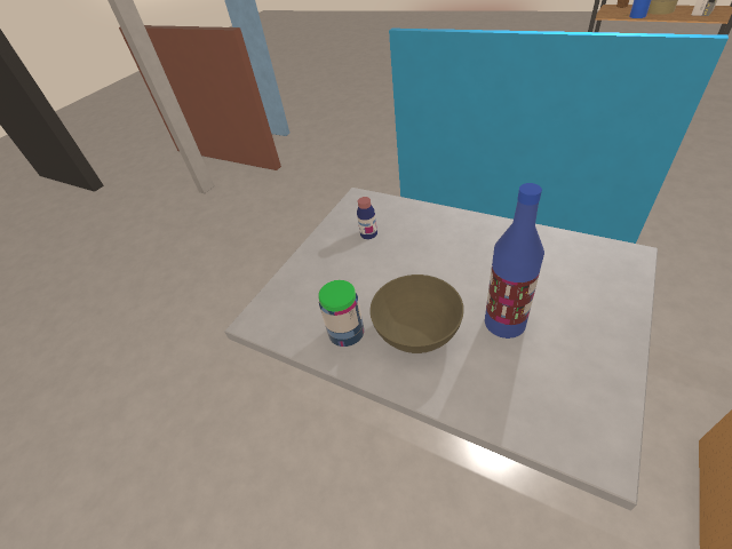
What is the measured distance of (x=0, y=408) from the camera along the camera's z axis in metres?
1.61

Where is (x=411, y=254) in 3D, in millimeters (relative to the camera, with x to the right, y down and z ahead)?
(104, -46, 958)

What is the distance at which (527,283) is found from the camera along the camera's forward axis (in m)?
0.67

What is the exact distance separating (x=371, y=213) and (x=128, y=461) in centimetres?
119.7

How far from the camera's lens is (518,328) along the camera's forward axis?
2.466 feet

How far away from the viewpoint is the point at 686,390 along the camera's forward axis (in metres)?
1.34

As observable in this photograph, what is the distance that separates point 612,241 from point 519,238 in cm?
42.3

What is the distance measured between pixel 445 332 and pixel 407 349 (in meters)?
0.10

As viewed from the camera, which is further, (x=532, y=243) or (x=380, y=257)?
(x=380, y=257)

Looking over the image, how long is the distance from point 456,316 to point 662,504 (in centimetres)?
91.8

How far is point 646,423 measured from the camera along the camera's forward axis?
128.5 centimetres

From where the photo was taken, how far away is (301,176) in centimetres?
255.1

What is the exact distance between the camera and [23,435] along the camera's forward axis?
59.62 inches

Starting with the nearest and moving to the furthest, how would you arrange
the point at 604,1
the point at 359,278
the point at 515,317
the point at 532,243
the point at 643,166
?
the point at 532,243 < the point at 515,317 < the point at 359,278 < the point at 643,166 < the point at 604,1

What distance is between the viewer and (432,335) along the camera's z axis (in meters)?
0.79

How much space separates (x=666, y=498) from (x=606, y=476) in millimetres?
804

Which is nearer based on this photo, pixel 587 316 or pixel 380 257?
pixel 587 316

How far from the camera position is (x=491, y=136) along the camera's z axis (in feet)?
4.04

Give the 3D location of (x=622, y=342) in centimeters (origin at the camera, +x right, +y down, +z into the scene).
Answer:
(45.4, 12.0, 73.4)

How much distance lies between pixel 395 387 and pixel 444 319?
16.5cm

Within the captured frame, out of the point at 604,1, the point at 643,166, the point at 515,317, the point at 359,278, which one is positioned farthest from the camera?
the point at 604,1

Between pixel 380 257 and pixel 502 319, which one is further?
pixel 380 257

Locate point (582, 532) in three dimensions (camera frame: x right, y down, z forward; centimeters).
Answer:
(57.8, 68.8, 110.9)
